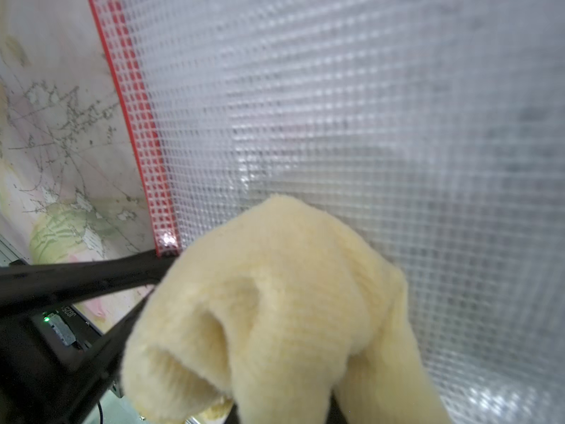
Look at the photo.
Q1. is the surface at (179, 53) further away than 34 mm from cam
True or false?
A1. true

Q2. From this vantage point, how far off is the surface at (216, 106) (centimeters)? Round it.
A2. about 8 cm

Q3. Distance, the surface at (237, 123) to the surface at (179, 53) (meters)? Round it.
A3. about 0.03 m

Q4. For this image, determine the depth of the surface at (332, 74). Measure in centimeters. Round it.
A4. about 6 cm

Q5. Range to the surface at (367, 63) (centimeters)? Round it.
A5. about 6 cm

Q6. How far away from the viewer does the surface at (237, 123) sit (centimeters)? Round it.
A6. about 8 cm

